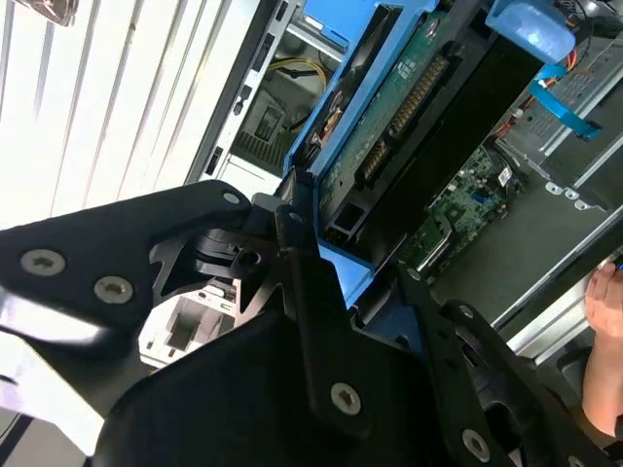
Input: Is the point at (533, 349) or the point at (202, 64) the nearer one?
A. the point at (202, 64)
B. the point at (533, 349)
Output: A
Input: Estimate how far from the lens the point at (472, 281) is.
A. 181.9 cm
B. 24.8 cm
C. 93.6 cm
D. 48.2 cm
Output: D
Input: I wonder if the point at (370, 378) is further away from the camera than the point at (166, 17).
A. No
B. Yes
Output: A
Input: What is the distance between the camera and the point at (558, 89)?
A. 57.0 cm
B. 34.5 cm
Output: B
